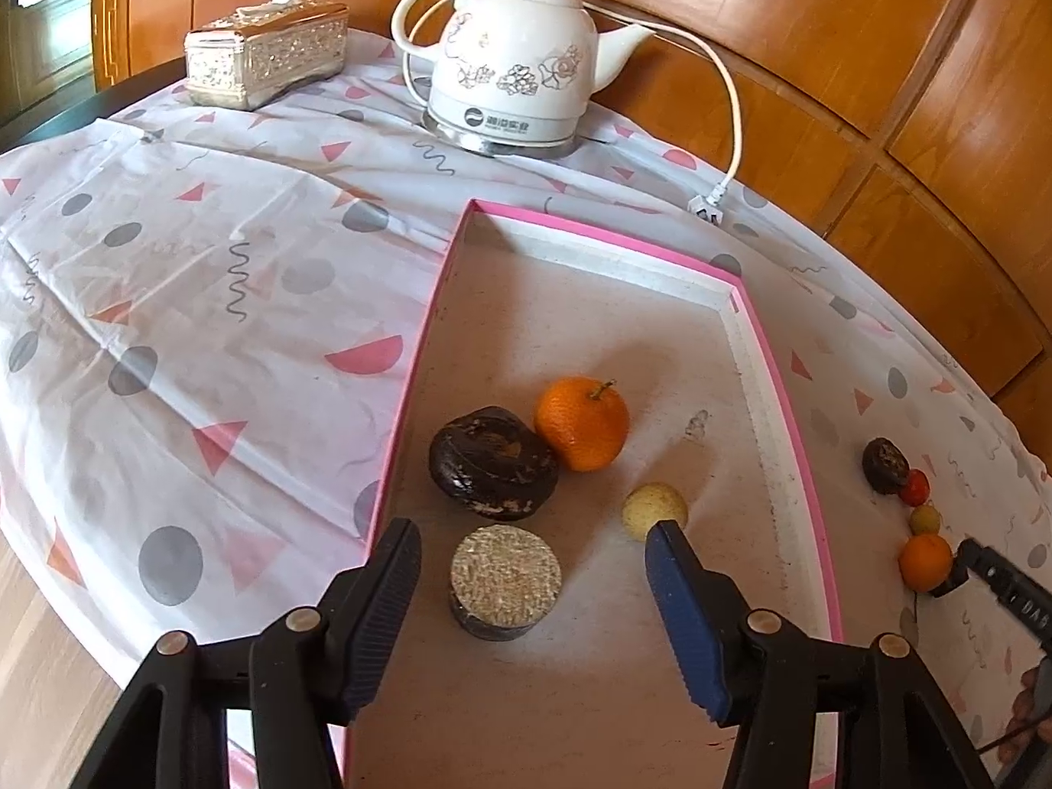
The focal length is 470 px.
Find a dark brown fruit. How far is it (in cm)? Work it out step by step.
Location: (490, 462)
Edge pixels: (446, 425), (540, 505)
Size in the image = √((540 - 446)² + (505 - 425)²) = 123 px
True size ≈ 4.4 cm
Distance = focal length × true size / size in the image = 470 × 4.4 / 123 = 16.8 cm
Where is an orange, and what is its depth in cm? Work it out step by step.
Location: (579, 413)
Edge pixels: (554, 382), (616, 456)
Size in the image = √((616 - 554)² + (456 - 382)²) = 97 px
True size ≈ 3.8 cm
Distance = focal length × true size / size in the image = 470 × 3.8 / 97 = 18.4 cm
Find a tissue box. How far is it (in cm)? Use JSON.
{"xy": [244, 59], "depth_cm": 30.0}
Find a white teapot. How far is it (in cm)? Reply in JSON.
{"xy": [520, 59], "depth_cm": 30.4}
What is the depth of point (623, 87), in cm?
42.4
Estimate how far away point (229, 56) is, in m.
0.293
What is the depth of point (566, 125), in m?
0.374
